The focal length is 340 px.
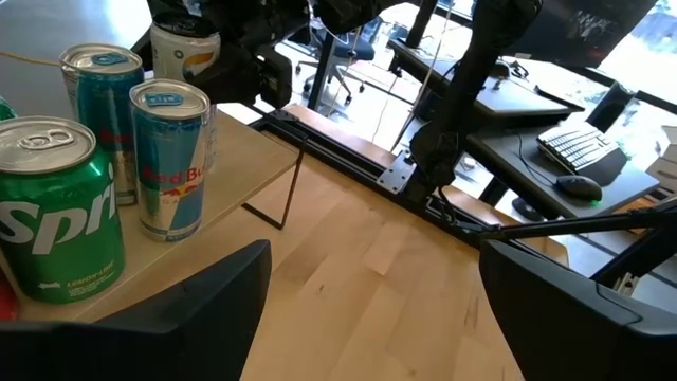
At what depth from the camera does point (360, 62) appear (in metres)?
3.32

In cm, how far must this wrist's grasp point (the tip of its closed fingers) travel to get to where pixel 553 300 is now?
5.1

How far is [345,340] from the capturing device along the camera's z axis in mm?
451

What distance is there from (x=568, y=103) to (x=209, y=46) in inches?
49.13

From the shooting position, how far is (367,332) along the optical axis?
468 mm

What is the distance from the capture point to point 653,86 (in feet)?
9.04

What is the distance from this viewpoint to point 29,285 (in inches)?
8.74

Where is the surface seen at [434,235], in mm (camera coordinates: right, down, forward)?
(180, 81, 667)

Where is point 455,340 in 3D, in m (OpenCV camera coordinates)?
(0.167, 0.215, 0.501)

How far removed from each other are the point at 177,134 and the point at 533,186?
81.4 cm

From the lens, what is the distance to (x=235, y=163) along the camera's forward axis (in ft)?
1.38

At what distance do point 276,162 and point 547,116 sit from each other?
39.24 inches

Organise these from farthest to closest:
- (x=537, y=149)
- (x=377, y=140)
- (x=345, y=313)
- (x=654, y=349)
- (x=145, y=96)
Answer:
(x=377, y=140), (x=537, y=149), (x=345, y=313), (x=145, y=96), (x=654, y=349)

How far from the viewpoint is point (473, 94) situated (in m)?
0.55

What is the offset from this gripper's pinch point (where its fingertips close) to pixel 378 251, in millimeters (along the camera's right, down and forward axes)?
(53, 80, 481)

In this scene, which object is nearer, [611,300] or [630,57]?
[611,300]

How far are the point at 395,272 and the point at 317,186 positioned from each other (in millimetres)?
224

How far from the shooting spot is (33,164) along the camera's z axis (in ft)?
0.60

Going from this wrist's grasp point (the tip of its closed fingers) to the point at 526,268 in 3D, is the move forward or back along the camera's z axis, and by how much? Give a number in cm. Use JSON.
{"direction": "back", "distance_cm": 2.7}

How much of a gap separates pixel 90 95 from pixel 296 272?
0.34 meters

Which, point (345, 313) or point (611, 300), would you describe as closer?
point (611, 300)

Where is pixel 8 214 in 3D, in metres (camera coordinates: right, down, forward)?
(-0.179, 0.011, 0.182)

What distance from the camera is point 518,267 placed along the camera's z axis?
84 millimetres

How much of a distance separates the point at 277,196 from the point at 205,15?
352 millimetres

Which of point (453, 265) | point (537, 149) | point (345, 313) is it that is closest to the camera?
point (345, 313)

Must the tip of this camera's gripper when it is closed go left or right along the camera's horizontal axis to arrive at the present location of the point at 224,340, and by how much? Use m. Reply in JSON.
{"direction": "left", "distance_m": 0.036}
